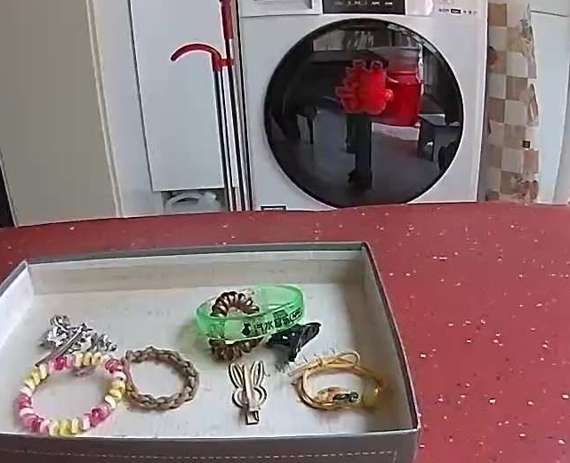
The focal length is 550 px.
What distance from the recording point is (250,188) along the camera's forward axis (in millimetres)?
1384

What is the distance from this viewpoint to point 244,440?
0.790ft

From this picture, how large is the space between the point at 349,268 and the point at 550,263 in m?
0.197

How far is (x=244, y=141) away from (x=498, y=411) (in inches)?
42.43

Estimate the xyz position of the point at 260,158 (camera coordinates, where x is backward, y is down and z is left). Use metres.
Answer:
(-1.376, -0.185, 0.062)

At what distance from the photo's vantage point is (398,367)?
29.8 centimetres

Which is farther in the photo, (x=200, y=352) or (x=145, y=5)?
(x=145, y=5)

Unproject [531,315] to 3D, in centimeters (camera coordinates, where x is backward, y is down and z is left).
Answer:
(-39.2, 5.9, -19.2)

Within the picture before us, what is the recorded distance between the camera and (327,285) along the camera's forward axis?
0.436 m

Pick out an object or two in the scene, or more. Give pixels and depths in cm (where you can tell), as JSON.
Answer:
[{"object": "stiff green bangle", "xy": [253, 308]}, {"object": "grey tray", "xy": [160, 458], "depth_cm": 24.6}, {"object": "beaded bracelet", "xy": [71, 395]}]

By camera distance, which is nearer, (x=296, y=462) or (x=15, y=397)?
(x=296, y=462)

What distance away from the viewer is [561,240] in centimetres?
51.0

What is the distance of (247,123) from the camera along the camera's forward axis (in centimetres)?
134.0

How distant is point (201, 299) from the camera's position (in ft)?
1.396

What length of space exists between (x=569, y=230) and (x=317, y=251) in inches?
11.65

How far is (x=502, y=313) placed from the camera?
0.397 meters

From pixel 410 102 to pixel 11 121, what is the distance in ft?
3.046

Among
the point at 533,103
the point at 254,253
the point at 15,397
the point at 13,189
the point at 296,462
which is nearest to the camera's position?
the point at 296,462
